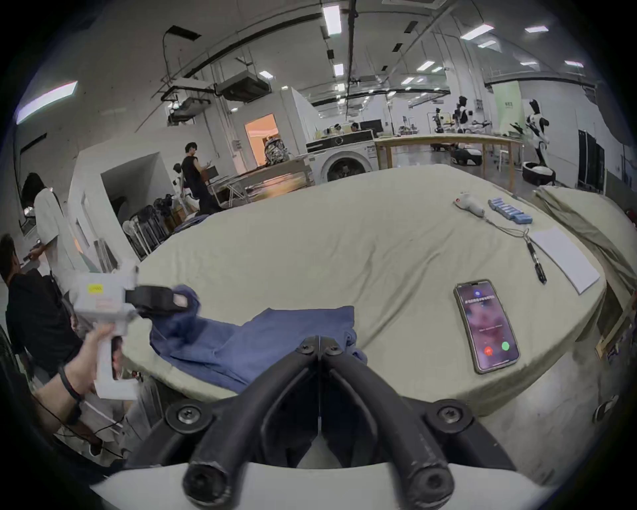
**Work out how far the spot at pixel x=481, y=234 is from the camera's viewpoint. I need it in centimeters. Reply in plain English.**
The distance from the camera to the spot at pixel x=481, y=234 is 34.2 centimeters.

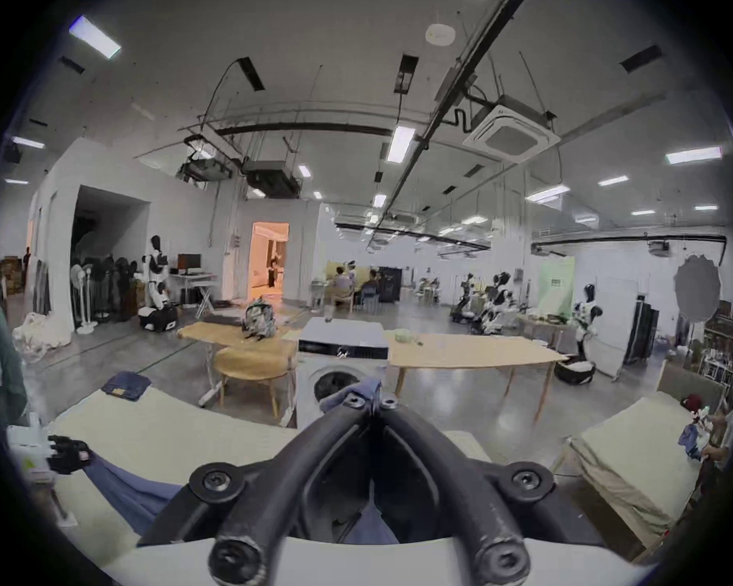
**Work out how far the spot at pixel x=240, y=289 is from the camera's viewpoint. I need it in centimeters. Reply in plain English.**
The distance from the camera to the spot at pixel x=240, y=289 is 606.1 centimeters.

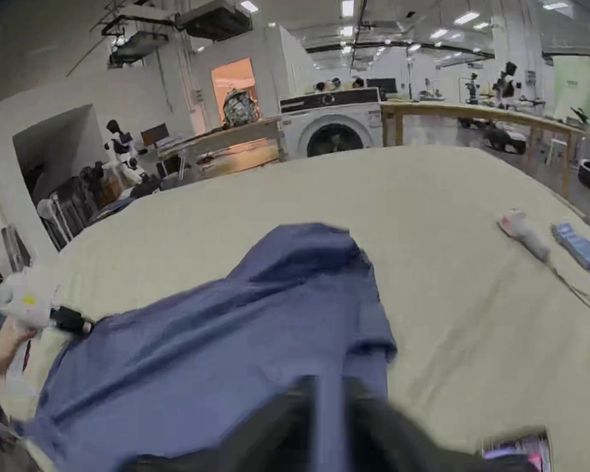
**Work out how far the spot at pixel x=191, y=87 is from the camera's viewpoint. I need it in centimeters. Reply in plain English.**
The distance from the camera to the spot at pixel x=191, y=87 is 542.0 centimeters.

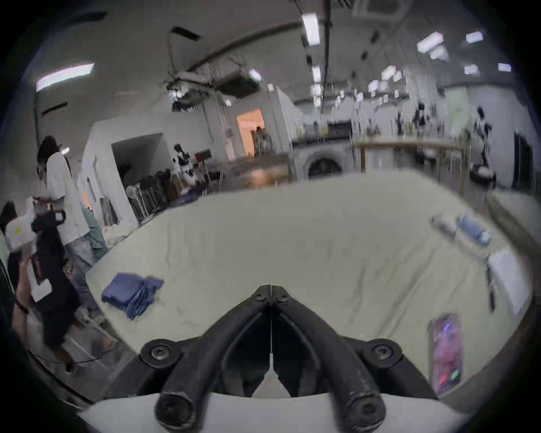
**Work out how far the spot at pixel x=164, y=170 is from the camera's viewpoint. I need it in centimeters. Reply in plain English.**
The distance from the camera to the spot at pixel x=164, y=170 is 476.8 centimeters.

